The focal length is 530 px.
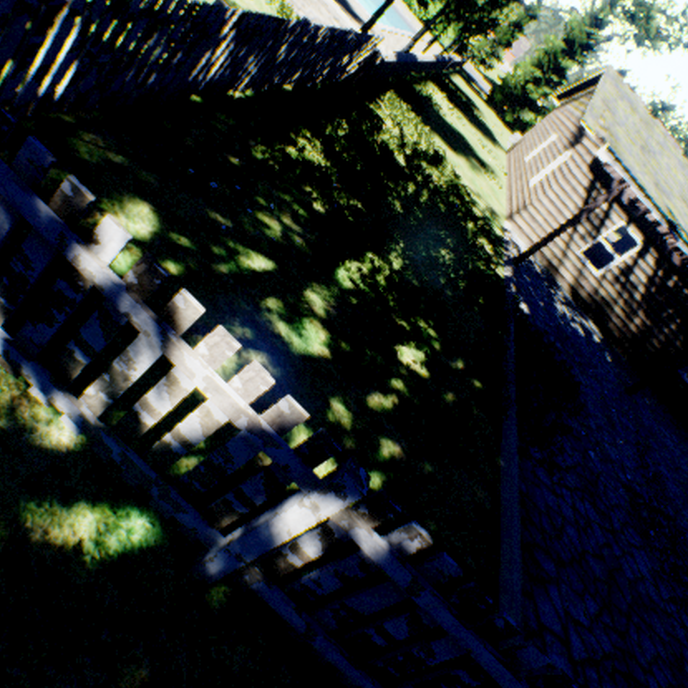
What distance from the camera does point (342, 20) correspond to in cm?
1199

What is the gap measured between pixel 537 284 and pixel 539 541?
30.9 feet

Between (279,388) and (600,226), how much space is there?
14285mm

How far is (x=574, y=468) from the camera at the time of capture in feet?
27.6

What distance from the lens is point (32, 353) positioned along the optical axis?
2.81m

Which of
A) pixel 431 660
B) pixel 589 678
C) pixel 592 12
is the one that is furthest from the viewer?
pixel 592 12

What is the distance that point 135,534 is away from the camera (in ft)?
9.96

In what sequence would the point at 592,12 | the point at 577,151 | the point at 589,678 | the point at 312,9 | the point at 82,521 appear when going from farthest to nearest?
1. the point at 592,12
2. the point at 577,151
3. the point at 312,9
4. the point at 589,678
5. the point at 82,521

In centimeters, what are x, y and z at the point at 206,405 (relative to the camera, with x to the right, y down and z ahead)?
(-67, 29, 264)

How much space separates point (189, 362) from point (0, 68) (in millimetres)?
2593

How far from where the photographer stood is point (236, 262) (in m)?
5.05

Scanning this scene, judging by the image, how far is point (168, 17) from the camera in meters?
4.32

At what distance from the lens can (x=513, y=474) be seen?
659 cm

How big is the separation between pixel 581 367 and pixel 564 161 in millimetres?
7852

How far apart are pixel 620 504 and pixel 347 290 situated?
620cm

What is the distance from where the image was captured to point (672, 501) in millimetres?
11415

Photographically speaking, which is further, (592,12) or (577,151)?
(592,12)

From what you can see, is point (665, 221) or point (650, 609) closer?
point (650, 609)

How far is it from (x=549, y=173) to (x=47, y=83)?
53.5ft

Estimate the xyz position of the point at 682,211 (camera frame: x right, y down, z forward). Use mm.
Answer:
(11602, -4592, 17670)

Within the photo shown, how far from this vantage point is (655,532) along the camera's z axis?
9.46 metres

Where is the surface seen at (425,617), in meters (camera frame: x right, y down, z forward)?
(0.43, 1.42, 2.92)

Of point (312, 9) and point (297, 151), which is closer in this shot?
point (297, 151)
